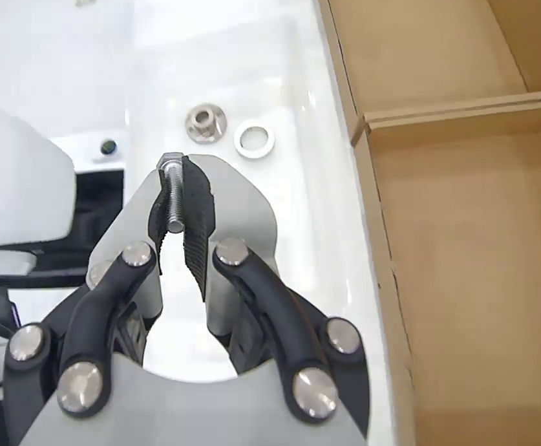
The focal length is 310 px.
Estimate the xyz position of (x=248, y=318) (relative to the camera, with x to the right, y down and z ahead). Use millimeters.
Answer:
(-7, 25, 86)

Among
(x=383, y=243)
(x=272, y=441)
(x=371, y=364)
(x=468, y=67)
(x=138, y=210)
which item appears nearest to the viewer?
(x=272, y=441)

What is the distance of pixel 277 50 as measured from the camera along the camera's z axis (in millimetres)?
408

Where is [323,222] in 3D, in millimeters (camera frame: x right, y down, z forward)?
(55, -1, 373)

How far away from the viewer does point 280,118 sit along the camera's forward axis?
0.394 meters

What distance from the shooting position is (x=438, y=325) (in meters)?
0.349

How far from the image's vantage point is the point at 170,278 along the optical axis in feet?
1.239

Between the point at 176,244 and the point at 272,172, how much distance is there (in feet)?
0.492

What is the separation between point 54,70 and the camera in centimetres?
118.3

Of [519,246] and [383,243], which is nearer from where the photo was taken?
[383,243]

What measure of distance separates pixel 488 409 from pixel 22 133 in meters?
0.599

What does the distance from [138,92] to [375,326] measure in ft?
1.420

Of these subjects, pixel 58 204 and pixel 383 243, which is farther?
pixel 58 204

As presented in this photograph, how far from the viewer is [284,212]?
1.237 feet

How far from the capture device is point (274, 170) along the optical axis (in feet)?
1.263

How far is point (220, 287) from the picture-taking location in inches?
3.46

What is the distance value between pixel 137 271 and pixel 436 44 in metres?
0.460

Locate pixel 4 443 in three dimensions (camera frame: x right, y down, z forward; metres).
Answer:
(-0.619, 0.536, 0.657)

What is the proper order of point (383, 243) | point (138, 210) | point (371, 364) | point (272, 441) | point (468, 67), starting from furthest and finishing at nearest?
point (468, 67)
point (371, 364)
point (383, 243)
point (138, 210)
point (272, 441)

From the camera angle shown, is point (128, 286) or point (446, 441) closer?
point (128, 286)

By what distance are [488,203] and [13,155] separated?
54.9cm

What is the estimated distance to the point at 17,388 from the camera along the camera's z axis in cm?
5.6

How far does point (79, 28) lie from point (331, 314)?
63.96 inches
